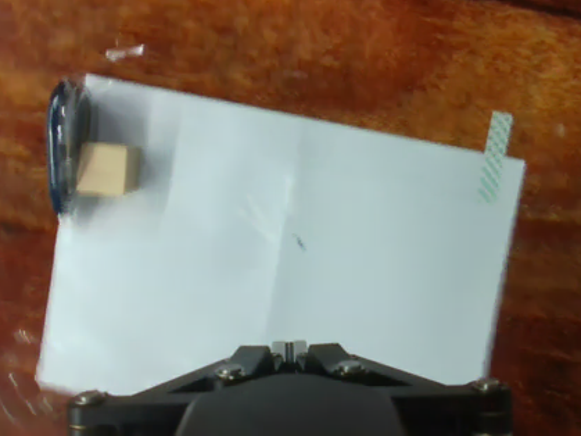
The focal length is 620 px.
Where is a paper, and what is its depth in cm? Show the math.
Position in the image: (304, 228)
Edge pixels: (58, 229), (494, 312)
Size in the image = √((494 - 58)² + (312 - 229)²) = 444 px
Real size ≈ 29.2 cm
Distance = focal length × real size / size in the image = 620 × 29.2 / 444 = 40.8 cm
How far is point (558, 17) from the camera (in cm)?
39.8
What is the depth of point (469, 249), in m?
0.412
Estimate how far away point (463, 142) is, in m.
0.405
